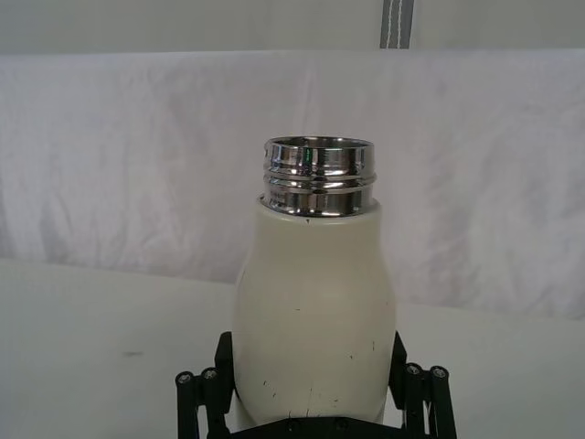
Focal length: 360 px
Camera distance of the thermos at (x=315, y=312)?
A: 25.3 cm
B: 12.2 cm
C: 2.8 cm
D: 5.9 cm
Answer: B
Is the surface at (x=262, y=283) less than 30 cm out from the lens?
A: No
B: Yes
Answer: B
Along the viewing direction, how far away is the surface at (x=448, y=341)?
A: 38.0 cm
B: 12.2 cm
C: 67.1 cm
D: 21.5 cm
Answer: A
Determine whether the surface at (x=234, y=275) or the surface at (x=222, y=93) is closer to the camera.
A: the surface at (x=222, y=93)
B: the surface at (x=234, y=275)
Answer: A
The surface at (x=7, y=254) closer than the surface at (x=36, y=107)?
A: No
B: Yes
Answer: A
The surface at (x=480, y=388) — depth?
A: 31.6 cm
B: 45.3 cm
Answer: A
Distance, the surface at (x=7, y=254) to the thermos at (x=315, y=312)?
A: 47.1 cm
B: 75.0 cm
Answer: B
